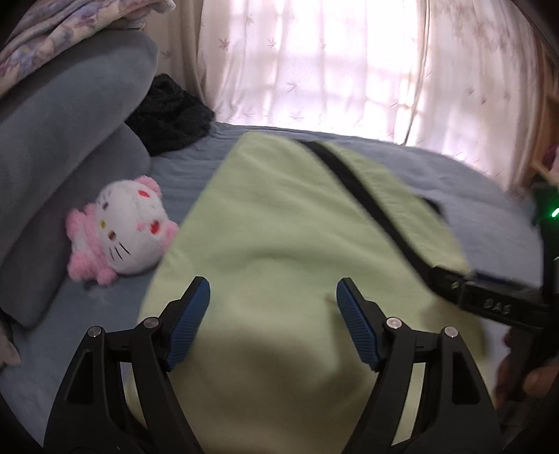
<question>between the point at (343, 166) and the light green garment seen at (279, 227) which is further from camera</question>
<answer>The point at (343, 166).</answer>
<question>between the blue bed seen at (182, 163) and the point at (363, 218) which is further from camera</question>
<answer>The blue bed seen at (182, 163).</answer>
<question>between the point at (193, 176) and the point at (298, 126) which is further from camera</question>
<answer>The point at (298, 126).</answer>
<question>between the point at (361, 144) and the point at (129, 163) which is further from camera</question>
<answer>The point at (361, 144).</answer>
